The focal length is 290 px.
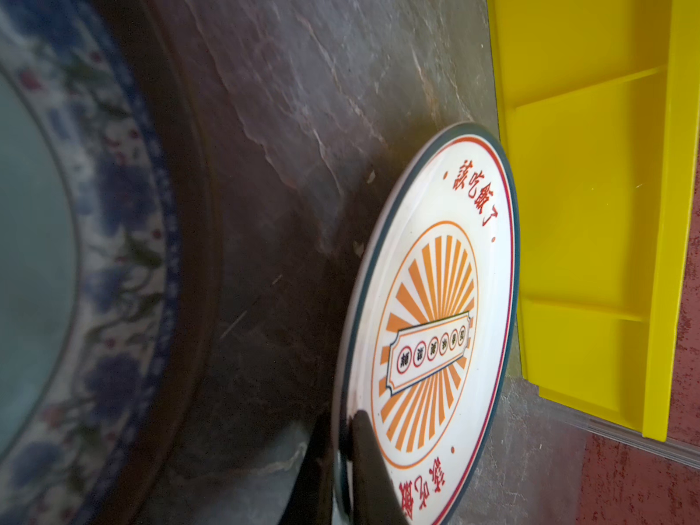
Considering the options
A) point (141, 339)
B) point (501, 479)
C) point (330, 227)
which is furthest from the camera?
point (501, 479)

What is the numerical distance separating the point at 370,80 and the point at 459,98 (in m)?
0.087

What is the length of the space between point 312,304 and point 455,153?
8.9 cm

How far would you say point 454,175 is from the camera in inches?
5.46

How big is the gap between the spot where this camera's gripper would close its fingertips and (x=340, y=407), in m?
0.018

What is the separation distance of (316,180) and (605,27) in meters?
0.197

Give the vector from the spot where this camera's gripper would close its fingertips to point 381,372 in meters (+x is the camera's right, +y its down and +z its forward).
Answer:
(0.016, -0.009, 0.026)

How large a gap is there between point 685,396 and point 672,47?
0.757m

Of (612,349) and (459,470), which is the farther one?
(612,349)

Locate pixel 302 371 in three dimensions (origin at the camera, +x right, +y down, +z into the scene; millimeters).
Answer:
(-16, 35, 101)

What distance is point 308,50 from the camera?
0.097 metres

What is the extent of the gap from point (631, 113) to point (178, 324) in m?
0.250

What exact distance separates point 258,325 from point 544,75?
23.3 cm

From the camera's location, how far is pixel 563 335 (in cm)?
25.9

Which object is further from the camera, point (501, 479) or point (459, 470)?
point (501, 479)

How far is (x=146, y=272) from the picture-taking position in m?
0.058

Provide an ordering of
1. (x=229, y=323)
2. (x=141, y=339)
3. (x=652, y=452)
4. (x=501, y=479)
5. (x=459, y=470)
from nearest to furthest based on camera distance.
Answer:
(x=141, y=339) → (x=229, y=323) → (x=459, y=470) → (x=501, y=479) → (x=652, y=452)

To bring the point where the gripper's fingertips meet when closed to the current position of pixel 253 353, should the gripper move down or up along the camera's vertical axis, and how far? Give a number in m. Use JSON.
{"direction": "up", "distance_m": 0.025}

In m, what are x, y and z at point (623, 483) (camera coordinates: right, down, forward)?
(0.634, 0.480, 0.705)

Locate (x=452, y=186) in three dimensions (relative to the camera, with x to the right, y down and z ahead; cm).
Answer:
(4.8, -3.3, 14.1)

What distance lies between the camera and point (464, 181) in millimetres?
146

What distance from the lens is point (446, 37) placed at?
0.165m

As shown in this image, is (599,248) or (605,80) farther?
(599,248)

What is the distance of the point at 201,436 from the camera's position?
3.04 inches

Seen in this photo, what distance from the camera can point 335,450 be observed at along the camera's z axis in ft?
0.263

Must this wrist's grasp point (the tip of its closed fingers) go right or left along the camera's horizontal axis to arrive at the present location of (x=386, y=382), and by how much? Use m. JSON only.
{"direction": "right", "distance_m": 0.018}

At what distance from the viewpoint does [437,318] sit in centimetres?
15.1
